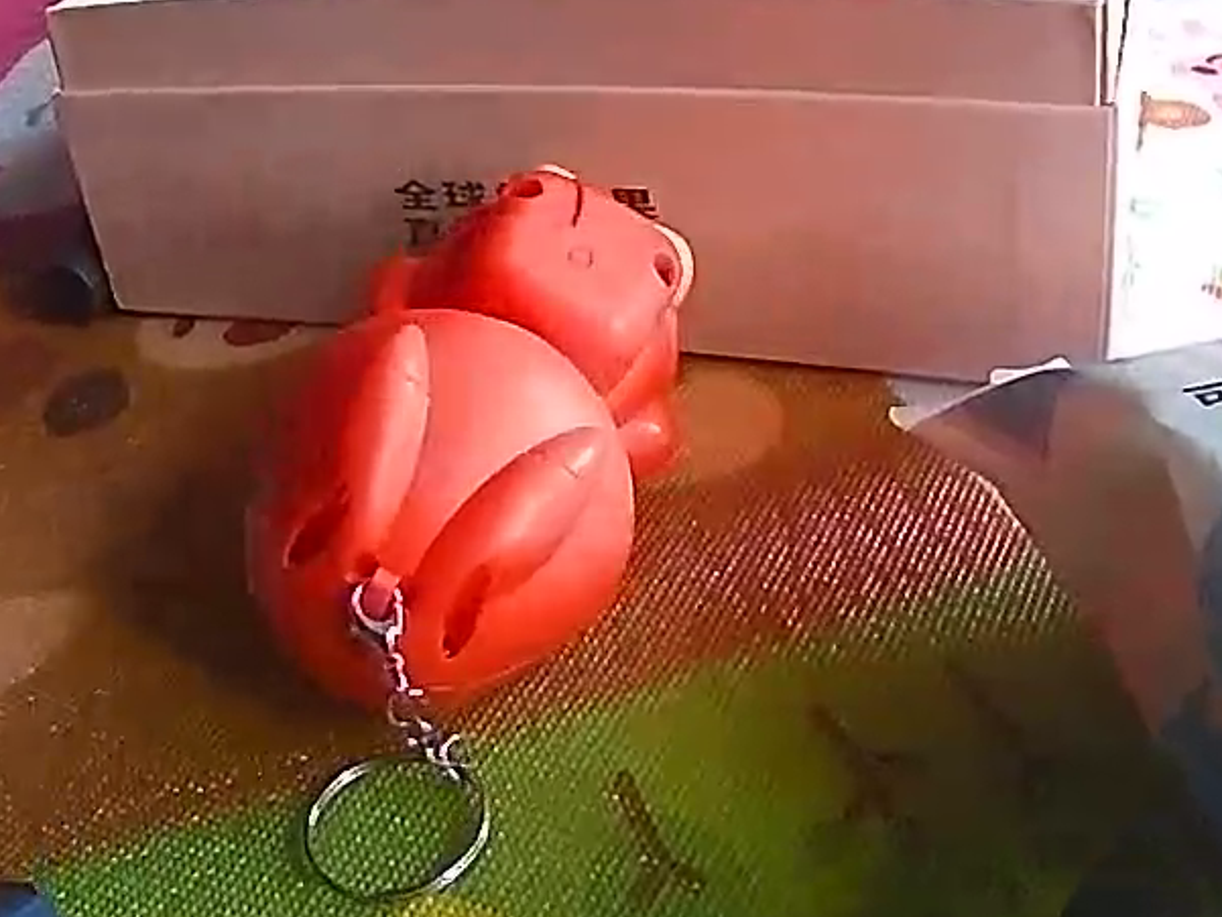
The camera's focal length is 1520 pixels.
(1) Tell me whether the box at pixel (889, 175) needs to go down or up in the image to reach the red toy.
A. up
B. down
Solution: B
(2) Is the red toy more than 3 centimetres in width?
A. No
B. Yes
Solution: B
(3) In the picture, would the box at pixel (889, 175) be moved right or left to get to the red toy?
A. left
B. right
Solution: A
